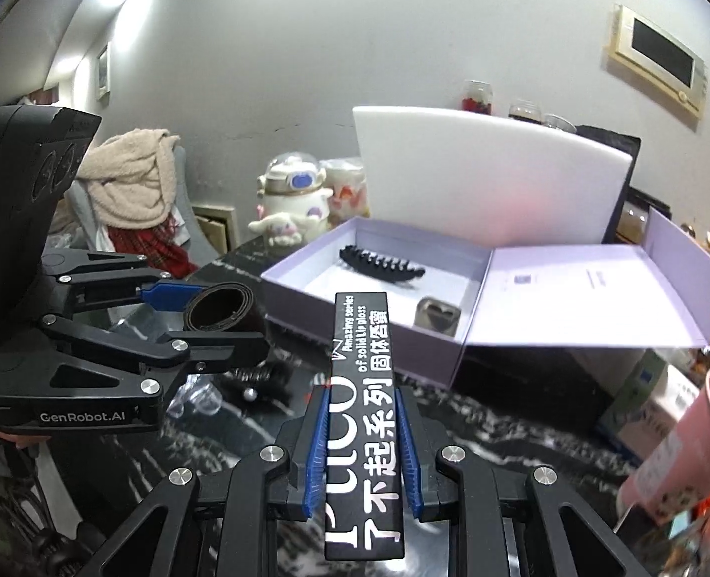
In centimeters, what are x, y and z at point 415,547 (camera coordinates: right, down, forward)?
(3.9, 16.9, 14.6)

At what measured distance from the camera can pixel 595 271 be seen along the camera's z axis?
0.26m

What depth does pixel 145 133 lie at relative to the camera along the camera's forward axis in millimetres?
736

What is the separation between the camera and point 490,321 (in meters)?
0.25

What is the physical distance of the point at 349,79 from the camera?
607mm

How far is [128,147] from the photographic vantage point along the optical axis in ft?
2.25

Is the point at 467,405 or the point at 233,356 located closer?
the point at 233,356

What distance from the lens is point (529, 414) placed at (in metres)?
0.24

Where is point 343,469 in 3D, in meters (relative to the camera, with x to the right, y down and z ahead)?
(-0.004, 0.059, 0.088)

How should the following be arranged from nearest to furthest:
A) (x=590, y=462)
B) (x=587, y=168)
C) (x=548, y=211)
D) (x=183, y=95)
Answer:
(x=590, y=462) → (x=587, y=168) → (x=548, y=211) → (x=183, y=95)

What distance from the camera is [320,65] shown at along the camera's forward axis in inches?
24.36

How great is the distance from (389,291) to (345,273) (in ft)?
0.24

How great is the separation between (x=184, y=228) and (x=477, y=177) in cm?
92.6

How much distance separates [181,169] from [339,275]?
83.3 centimetres

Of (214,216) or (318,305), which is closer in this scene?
(318,305)

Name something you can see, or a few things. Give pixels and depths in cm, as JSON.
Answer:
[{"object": "long black lip-gloss box", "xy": [363, 372], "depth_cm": 11.6}, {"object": "open lilac gift box", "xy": [445, 270], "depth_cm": 44.7}]

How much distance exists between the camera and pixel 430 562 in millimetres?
135

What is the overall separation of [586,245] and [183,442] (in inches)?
19.61
